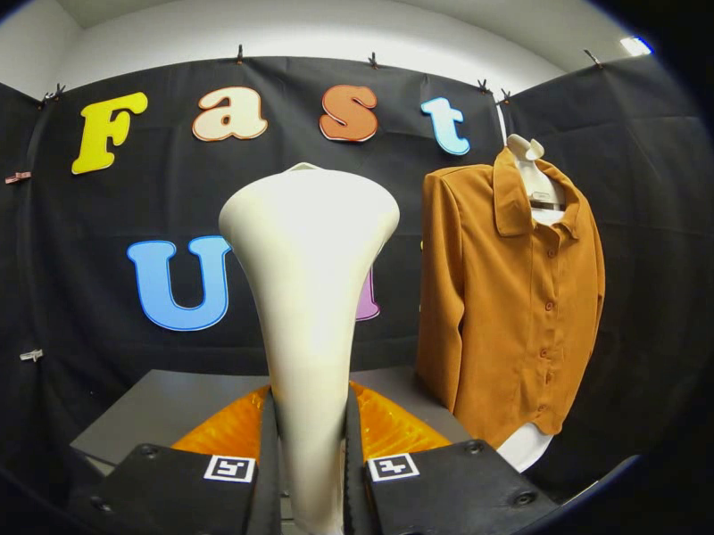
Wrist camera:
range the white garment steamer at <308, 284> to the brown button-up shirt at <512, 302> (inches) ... 17
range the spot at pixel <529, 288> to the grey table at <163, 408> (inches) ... 26
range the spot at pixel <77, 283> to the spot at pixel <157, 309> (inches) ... 13
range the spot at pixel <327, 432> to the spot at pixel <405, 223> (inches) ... 39
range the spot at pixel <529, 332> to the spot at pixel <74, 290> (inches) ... 49
